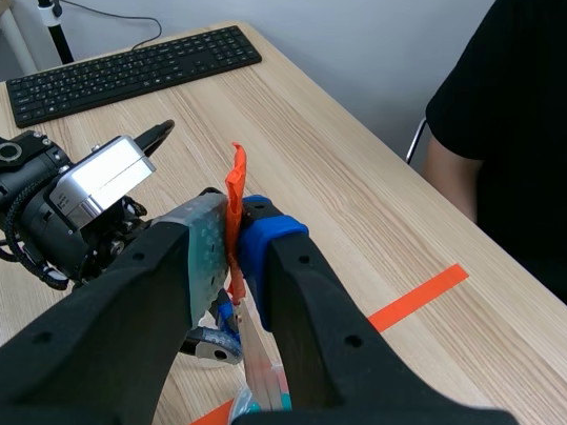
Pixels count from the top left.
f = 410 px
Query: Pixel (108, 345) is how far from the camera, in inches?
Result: Pixel (108, 345) sits about 2.8in away.
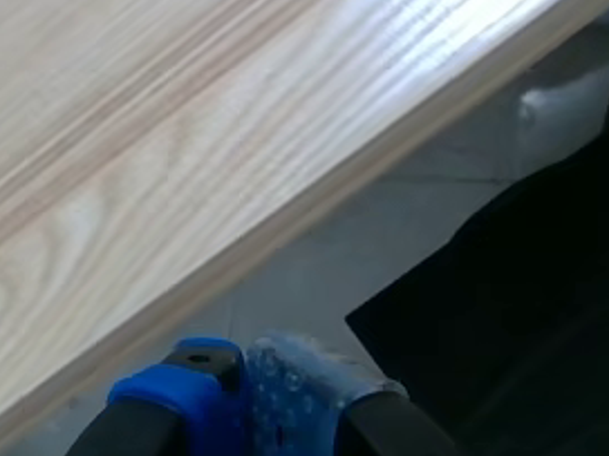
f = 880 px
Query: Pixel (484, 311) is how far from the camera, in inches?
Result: Pixel (484, 311) sits about 16.2in away.
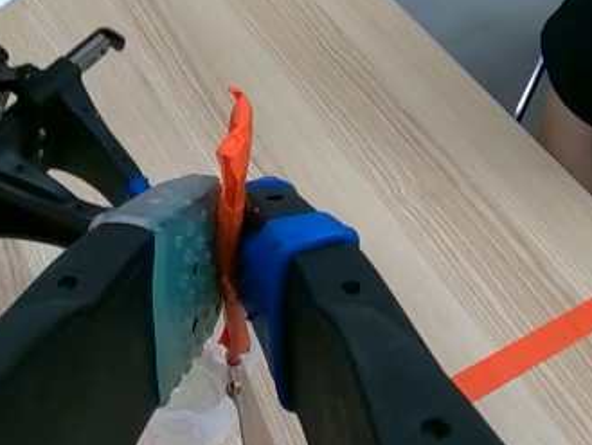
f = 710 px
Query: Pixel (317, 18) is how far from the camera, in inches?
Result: Pixel (317, 18) sits about 26.2in away.
